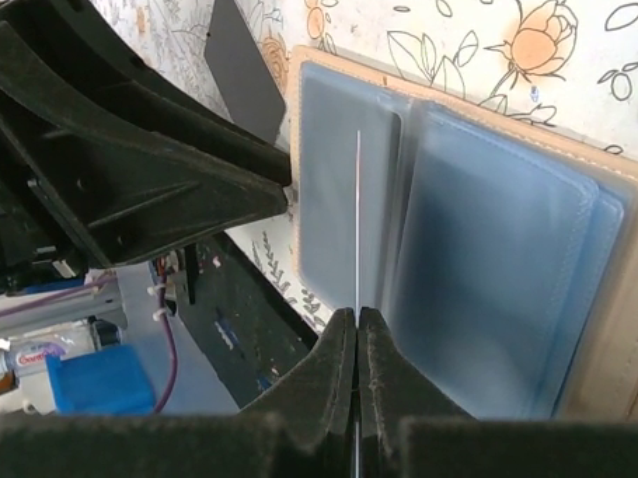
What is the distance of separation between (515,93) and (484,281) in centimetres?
5.0

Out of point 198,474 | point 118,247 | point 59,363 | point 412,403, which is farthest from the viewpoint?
point 59,363

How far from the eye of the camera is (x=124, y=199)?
233 mm

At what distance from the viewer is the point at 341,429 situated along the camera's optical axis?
0.071 m

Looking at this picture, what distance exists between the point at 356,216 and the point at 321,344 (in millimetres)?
87

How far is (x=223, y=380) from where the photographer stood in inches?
16.95

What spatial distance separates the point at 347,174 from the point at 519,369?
89 mm

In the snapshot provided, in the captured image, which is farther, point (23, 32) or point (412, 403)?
point (23, 32)

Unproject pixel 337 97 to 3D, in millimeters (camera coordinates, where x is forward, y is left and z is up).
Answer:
(190, -7, 49)

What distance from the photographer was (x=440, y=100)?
160mm

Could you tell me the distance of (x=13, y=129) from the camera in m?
0.204

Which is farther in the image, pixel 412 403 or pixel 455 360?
pixel 455 360

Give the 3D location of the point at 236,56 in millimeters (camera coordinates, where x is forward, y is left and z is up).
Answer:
(279, 41, 91)

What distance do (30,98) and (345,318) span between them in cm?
14.0

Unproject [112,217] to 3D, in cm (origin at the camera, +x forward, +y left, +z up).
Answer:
(23.3, 8.4, 0.9)

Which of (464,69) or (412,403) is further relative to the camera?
(464,69)

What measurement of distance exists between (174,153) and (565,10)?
15.0 centimetres

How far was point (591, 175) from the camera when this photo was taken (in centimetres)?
11.6

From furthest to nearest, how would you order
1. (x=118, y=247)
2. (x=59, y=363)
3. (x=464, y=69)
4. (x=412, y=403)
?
(x=59, y=363) → (x=118, y=247) → (x=464, y=69) → (x=412, y=403)

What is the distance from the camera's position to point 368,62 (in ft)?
0.615

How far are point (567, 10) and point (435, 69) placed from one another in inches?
1.80

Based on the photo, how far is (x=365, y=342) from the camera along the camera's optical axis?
0.114 meters

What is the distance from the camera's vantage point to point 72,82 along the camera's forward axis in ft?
0.771
